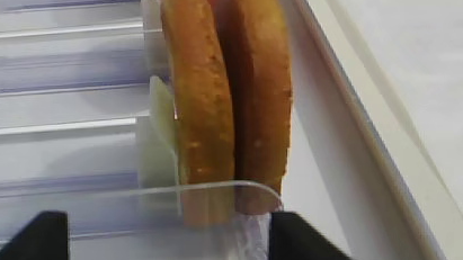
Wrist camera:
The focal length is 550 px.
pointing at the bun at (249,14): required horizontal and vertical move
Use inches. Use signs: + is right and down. +1.2, -1.3
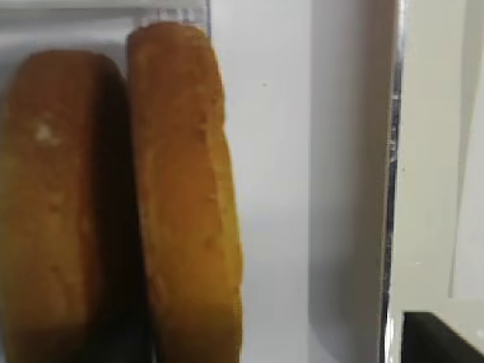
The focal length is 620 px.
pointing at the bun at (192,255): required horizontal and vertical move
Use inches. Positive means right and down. -0.6, -0.8
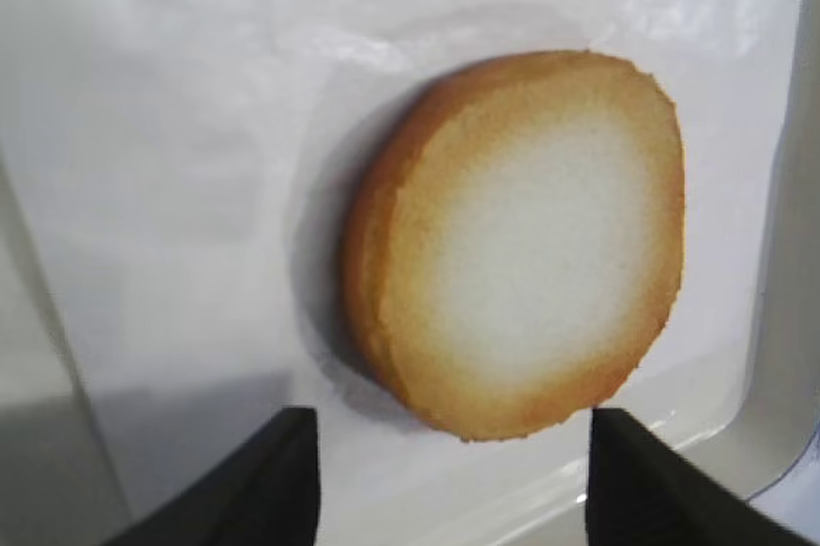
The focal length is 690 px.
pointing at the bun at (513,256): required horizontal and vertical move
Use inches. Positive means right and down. +0.5, -0.8
